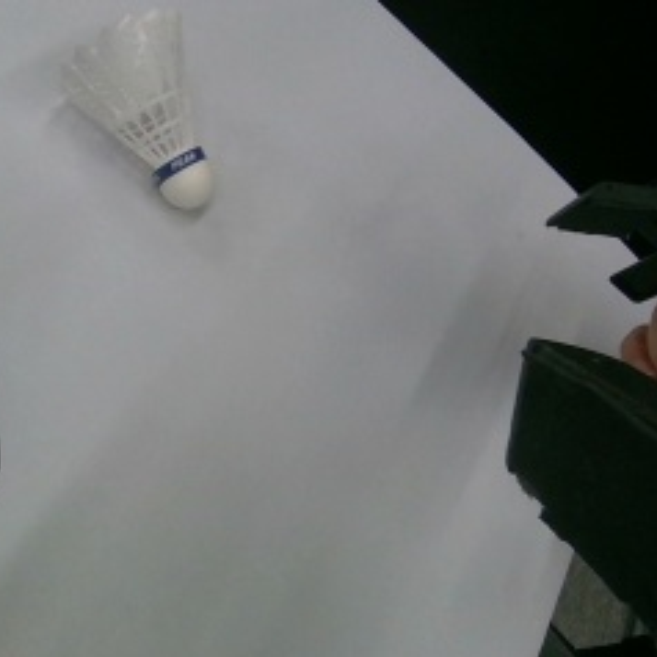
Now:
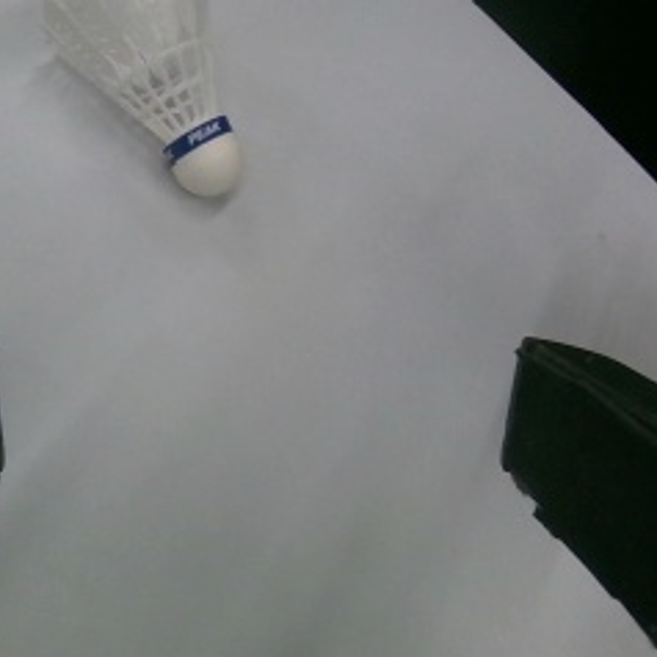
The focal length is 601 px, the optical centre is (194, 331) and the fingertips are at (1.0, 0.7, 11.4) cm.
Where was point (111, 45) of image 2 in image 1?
[110, 95]
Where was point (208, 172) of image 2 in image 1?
[187, 190]
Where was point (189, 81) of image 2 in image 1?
[171, 121]
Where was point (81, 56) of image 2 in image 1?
[87, 103]
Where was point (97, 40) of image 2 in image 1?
[100, 92]
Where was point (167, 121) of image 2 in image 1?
[155, 151]
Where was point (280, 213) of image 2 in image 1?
[247, 222]
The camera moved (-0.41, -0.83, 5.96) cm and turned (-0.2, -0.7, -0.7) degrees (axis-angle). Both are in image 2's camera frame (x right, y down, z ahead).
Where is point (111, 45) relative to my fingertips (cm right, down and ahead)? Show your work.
In image 1: (110, 95)
Lens distortion: small
Corrected for the turn = (110, 95) rotated by (0.2, 0.7, 0.7) degrees = (120, 92)
Disparity in y = 92 - 45 = 47 px
Pixels from centre = 92 - 331 = -239 px
Depth = (focal length * move down - pixels from centre * move ahead) / disparity = (601 * (-0.83) - (-239) * 5.96) / 47 = (-498.83 - (-1424.44)) / 47 = 925.61 / 47 = 19.7 cm
Right of the camera = (x - centre x) * depth / focal length = (111 - 194) * 19.7 / 601 = -2.7 cm
Down from the camera = (y - centre y) * depth / focal length = (45 - 331) * 19.7 / 601 = -9.4 cm
From the fingertips = (right, down, depth) - fingertips = (-2.7, -9.4, 19.7) - (1.0, 0.7, 11.4) = (-3.7, -10.1, 8.3) cm
Between the fingers? no
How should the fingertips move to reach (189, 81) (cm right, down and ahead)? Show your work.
In image 1: (171, 121)
Lens distortion: small
Corrected for the turn = (171, 121) rotated by (0.2, 0.7, 0.7) degrees = (181, 118)
Disparity in y = 118 - 81 = 37 px
Pixels from centre = 118 - 331 = -213 px
Depth = (focal length * move down - pixels from centre * move ahead) / disparity = (601 * (-0.83) - (-213) * 5.96) / 37 = (-498.83 - (-1269.48)) / 37 = 770.65 / 37 = 20.8 cm
Right of the camera = (x - centre x) * depth / focal length = (189 - 194) * 20.8 / 601 = -0.2 cm
Down from the camera = (y - centre y) * depth / focal length = (81 - 331) * 20.8 / 601 = -8.7 cm
From the fingertips = (right, down, depth) - fingertips = (-0.2, -8.7, 20.8) - (1.0, 0.7, 11.4) = (-1.2, -9.4, 9.4) cm
Between the fingers? no
